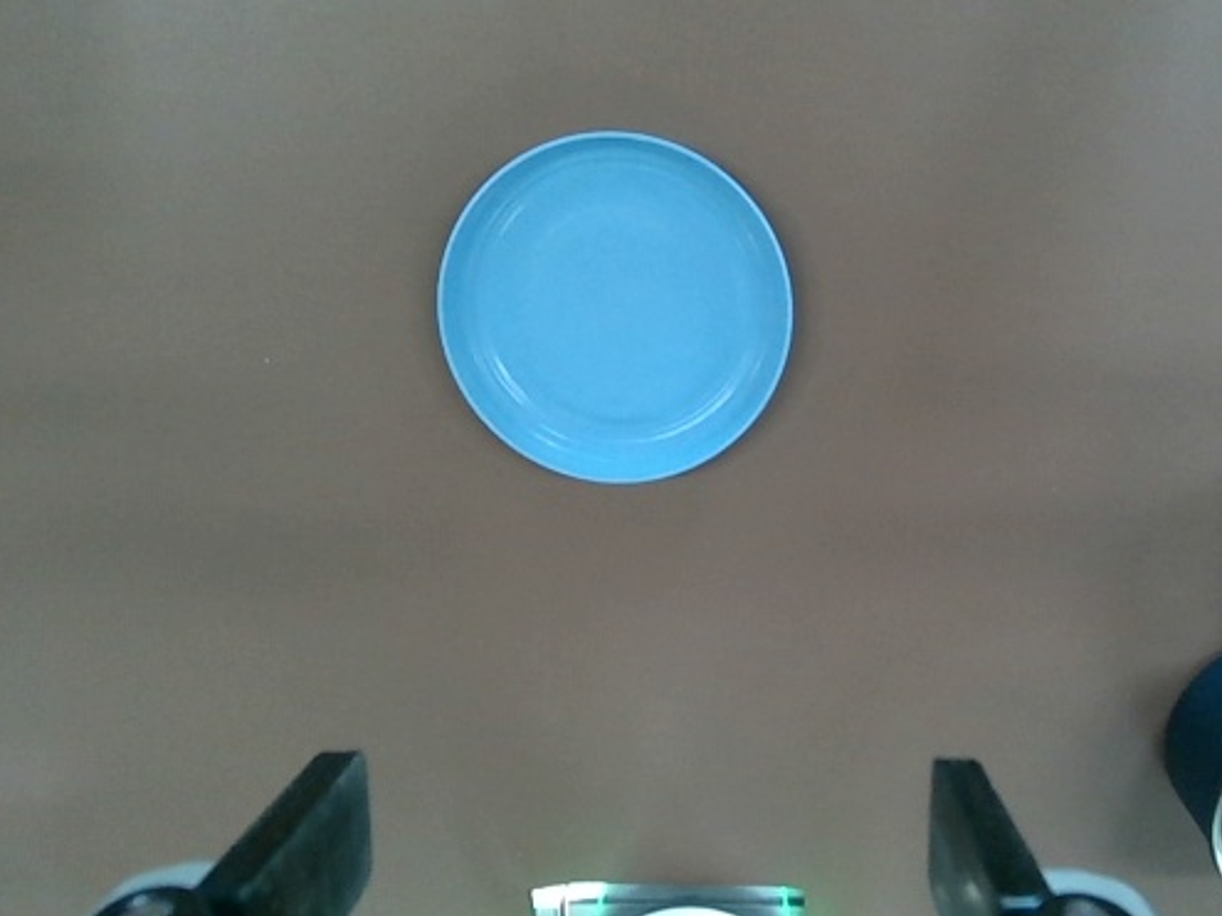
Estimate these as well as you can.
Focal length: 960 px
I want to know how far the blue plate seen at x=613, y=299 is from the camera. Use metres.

around 0.556 m

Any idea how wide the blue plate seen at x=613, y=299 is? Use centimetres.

around 20.1 cm

